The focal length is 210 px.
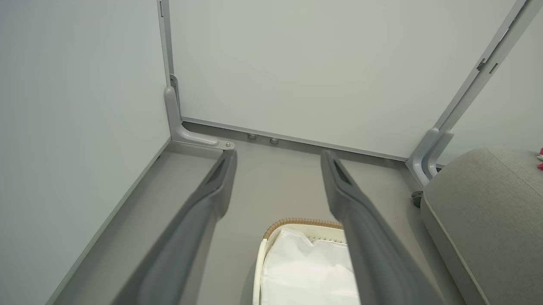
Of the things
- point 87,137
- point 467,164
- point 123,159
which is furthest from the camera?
point 467,164

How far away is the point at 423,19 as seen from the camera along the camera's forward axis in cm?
55.5

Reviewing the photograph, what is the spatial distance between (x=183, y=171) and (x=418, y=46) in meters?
0.83

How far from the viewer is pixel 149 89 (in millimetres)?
514

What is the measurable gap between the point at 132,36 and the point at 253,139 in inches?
22.07

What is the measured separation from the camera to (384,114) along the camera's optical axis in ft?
2.44

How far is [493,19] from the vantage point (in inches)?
21.26

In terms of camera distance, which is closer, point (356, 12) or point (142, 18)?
point (142, 18)

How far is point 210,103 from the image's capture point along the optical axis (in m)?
0.75

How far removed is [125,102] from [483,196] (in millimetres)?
832

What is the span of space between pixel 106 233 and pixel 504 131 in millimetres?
1363

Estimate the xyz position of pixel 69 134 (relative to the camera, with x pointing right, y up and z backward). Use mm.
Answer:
(-315, 28, -316)

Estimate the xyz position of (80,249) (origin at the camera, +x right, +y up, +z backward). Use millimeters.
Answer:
(-358, -184, -383)

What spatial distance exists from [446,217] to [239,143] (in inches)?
27.88

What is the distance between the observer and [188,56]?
653 millimetres

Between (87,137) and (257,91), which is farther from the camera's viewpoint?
(257,91)

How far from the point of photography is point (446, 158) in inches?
33.56

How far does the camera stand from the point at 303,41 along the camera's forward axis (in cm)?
61.0

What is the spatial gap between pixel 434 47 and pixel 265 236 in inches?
28.34

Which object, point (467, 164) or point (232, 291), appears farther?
point (467, 164)

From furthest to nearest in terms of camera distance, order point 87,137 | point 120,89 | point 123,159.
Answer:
point 123,159 > point 120,89 > point 87,137

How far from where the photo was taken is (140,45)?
44.3 cm

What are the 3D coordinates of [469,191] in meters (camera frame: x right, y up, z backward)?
(0.492, -0.098, -0.502)
